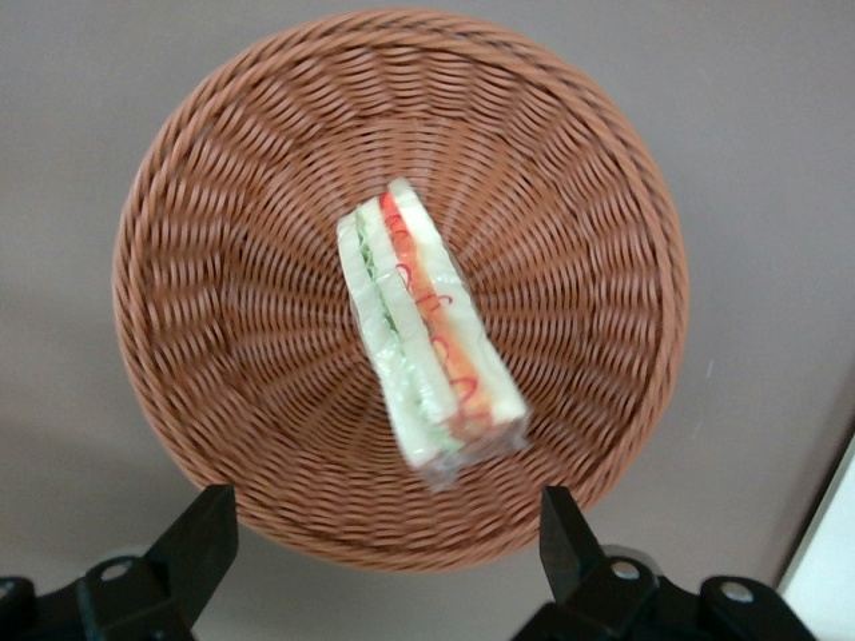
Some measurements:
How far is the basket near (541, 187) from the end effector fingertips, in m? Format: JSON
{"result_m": 0.195}
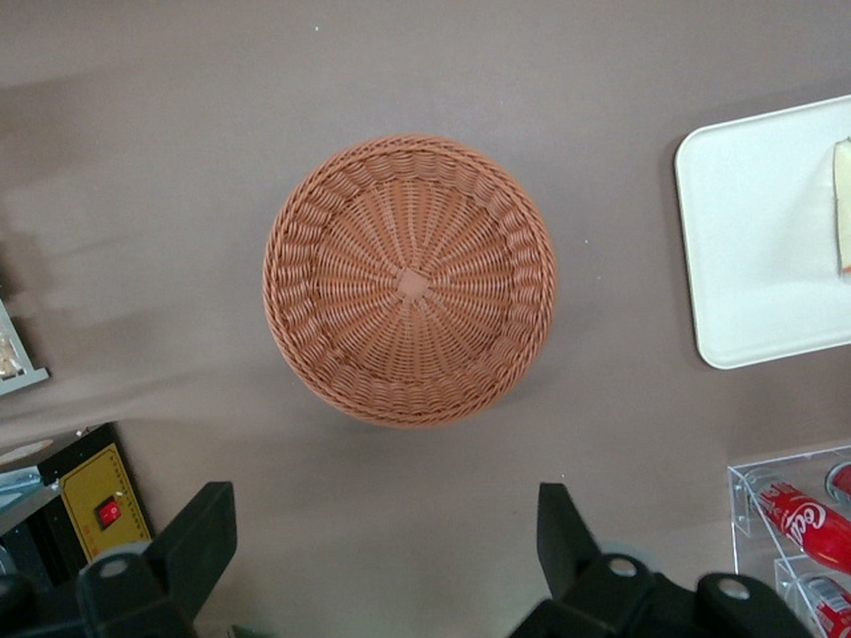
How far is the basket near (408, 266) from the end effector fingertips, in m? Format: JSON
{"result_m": 0.411}
